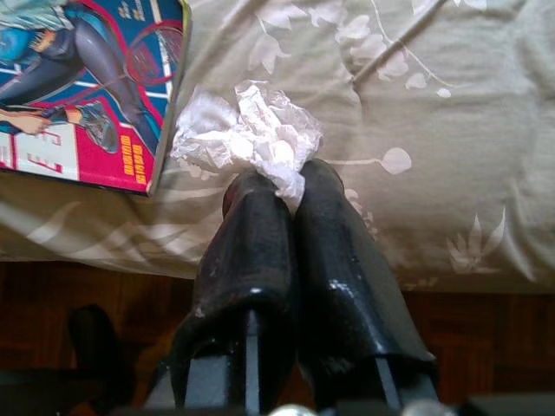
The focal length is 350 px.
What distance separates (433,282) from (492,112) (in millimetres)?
151

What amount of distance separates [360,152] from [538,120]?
0.142 meters

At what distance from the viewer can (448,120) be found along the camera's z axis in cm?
27.1

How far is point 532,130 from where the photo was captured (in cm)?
27.2

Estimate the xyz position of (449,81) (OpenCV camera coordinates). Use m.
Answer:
(0.136, -0.095, 0.273)

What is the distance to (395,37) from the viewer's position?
27.4 centimetres

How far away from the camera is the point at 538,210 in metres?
0.276

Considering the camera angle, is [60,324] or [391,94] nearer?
[391,94]

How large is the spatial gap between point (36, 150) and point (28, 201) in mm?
44

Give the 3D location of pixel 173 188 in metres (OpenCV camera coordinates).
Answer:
(-0.077, -0.011, 0.265)

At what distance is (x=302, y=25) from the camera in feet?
0.894

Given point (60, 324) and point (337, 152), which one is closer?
point (337, 152)

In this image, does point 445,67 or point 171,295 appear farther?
point 171,295

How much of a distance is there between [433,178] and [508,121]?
0.246 ft

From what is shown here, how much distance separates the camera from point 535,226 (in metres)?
0.282

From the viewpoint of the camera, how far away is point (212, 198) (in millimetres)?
269

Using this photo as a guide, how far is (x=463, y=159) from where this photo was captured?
0.270 meters

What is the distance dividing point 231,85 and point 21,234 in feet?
0.655

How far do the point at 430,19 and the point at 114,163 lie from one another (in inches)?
10.44

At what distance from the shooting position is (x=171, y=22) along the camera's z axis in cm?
26.0

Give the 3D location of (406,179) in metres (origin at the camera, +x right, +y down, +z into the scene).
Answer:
(0.101, -0.018, 0.270)
